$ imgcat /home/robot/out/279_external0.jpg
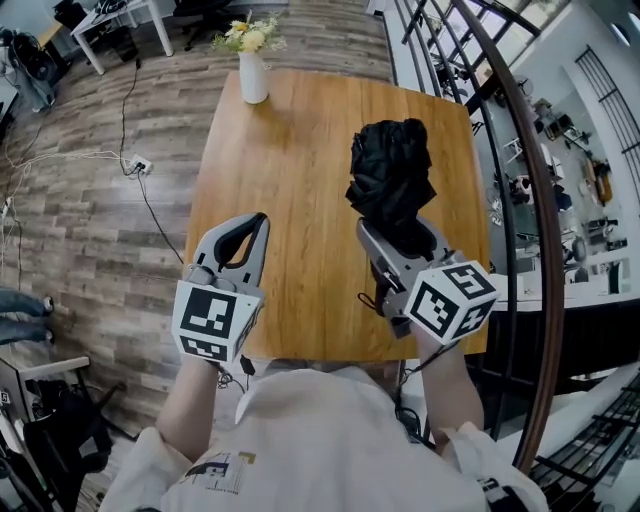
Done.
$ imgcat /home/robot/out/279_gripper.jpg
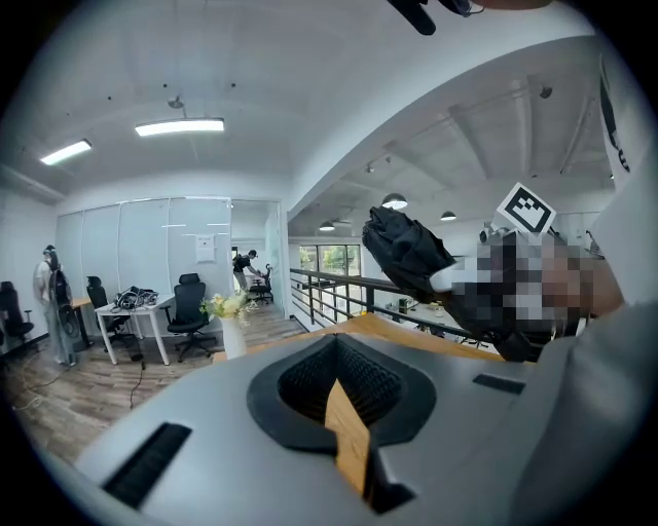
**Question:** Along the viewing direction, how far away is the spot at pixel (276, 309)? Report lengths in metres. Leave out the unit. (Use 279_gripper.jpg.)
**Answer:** 3.45

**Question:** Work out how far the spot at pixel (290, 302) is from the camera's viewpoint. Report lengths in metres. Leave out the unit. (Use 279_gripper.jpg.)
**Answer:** 2.93

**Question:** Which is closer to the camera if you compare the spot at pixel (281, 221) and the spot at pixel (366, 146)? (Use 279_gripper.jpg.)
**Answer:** spot at pixel (366, 146)

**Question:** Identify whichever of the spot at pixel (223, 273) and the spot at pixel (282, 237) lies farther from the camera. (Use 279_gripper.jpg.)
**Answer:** spot at pixel (282, 237)

